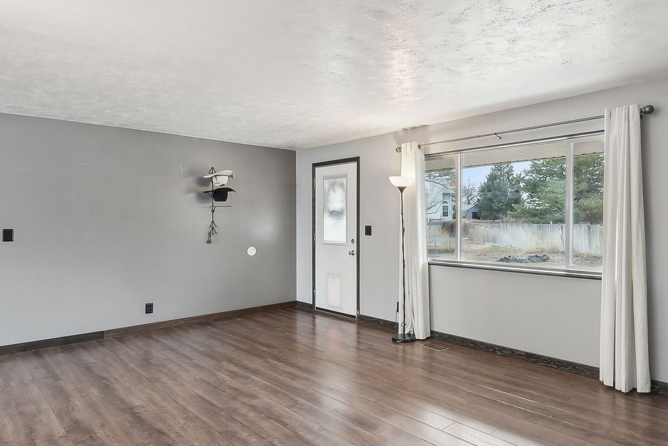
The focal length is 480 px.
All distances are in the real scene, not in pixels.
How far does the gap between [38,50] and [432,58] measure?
8.31 feet

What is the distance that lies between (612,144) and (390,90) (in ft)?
6.09

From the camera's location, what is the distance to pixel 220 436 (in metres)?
3.12

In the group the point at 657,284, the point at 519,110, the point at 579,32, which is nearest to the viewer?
the point at 579,32

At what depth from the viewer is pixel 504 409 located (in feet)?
10.7

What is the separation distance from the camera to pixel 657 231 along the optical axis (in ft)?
10.9

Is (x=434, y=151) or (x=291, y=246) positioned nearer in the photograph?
(x=434, y=151)

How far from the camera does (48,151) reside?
568 centimetres

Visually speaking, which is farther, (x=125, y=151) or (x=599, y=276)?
(x=125, y=151)

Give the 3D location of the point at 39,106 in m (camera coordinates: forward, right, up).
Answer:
(5.11, -2.71, 1.10)

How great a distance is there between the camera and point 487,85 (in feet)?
12.1

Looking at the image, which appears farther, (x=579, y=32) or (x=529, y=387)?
(x=529, y=387)

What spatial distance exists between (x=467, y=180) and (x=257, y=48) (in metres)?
2.77

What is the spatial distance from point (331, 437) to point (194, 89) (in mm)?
2970

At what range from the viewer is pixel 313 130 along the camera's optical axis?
583 centimetres

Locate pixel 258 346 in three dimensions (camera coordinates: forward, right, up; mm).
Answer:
(5311, -744, -1333)

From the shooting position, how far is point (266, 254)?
286 inches

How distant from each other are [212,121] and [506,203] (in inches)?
130

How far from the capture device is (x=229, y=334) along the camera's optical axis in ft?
19.4

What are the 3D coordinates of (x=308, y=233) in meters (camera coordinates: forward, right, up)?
(7.27, -0.29, -0.17)

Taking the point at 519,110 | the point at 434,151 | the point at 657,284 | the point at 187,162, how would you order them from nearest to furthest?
the point at 657,284
the point at 519,110
the point at 434,151
the point at 187,162

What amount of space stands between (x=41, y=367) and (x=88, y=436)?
2.01 metres

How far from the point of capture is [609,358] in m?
3.49
